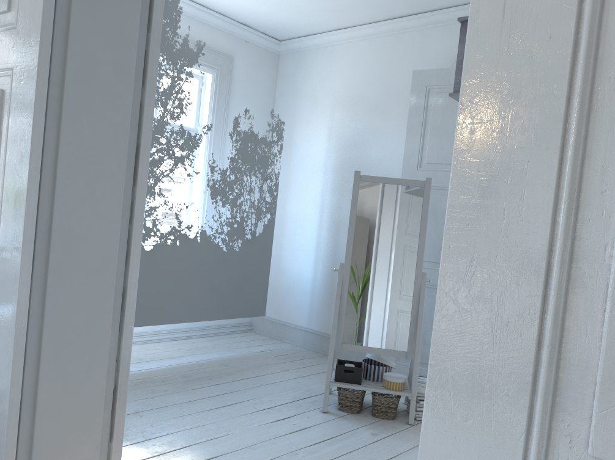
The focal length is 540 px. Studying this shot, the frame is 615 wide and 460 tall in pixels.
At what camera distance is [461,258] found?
63 cm

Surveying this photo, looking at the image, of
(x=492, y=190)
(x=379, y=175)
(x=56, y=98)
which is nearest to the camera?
(x=492, y=190)

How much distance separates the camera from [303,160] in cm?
504

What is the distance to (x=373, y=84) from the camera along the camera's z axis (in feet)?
15.0

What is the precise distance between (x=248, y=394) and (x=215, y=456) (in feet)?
3.01

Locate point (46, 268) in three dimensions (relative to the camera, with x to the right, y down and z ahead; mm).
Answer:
(-758, 112, 1571)

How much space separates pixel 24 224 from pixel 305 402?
91.4 inches

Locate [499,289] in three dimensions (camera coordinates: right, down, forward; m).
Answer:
(0.21, 0.07, 0.60)

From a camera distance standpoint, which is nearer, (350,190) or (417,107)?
(417,107)

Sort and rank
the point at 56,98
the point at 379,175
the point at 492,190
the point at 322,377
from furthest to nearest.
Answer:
the point at 379,175, the point at 322,377, the point at 56,98, the point at 492,190

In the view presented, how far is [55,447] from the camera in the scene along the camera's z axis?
63.8 inches

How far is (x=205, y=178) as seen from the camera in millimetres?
4786

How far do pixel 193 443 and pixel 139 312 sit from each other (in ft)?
4.67

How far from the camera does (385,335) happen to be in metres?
3.37

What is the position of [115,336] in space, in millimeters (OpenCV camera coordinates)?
(-624, 346, 1754)

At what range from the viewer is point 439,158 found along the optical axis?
13.0ft

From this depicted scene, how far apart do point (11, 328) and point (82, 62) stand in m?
0.79

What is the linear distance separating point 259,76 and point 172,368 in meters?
2.82

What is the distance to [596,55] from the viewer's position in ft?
1.82

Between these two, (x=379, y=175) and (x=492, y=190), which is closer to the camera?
(x=492, y=190)

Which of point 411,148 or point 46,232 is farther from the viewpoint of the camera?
point 411,148

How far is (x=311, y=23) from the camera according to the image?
183 inches

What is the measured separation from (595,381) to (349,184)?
13.7 feet
